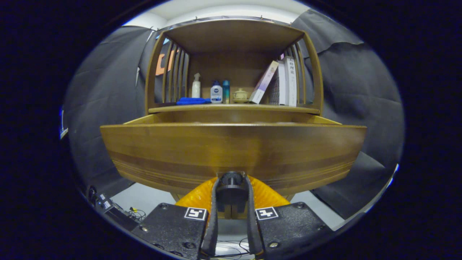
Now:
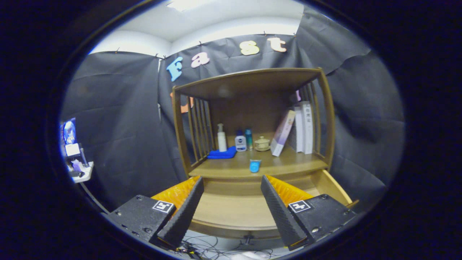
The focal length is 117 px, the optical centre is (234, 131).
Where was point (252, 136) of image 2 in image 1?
[230, 88]
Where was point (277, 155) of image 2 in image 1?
[256, 102]
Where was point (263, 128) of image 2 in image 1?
[243, 82]
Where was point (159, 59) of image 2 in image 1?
[152, 31]
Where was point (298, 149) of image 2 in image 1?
[280, 101]
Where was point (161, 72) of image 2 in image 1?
[150, 40]
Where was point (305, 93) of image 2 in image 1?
[289, 51]
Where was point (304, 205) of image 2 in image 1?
on the gripper
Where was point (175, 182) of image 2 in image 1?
hidden
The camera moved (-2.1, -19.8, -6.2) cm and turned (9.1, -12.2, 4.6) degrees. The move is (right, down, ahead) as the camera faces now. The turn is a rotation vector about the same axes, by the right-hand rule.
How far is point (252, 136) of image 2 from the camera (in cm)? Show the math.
In image 1: (230, 88)
Lens distortion: too large to triangulate
Estimated depth ≈ 68.0 cm
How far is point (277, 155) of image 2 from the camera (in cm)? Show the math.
In image 1: (256, 102)
Lens distortion: too large to triangulate
Estimated depth ≈ 49.6 cm
